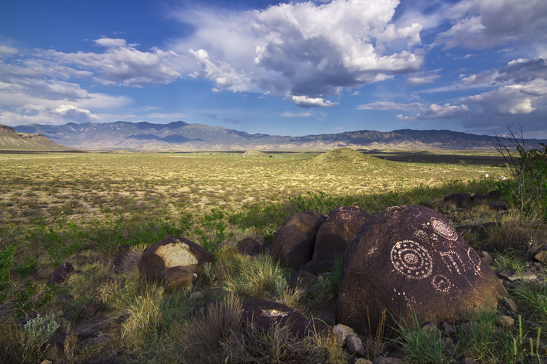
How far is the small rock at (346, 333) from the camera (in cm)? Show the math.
Edge pixels: (333, 326), (344, 343)
Real size ≈ 20.3 cm
Size in the image = √((344 − 333)² + (343 − 326)²) = 20 px
Focal length ≈ 310 px
Distance = focal length × real size / size in the image = 310 × 20.3 / 20 = 314.6 cm
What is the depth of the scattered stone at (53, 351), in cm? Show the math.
Edge pixels: (42, 352), (63, 352)
Real size ≈ 21.1 cm
Size in the image = 63 − 42 = 21 px
Distance = focal length × real size / size in the image = 310 × 21.1 / 21 = 311.5 cm
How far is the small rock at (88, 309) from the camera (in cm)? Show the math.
Edge pixels: (78, 316), (101, 304)
Real size ≈ 39.0 cm
Size in the image = √((101 − 78)² + (316 − 304)²) = 26 px
Distance = focal length × real size / size in the image = 310 × 39.0 / 26 = 465.0 cm
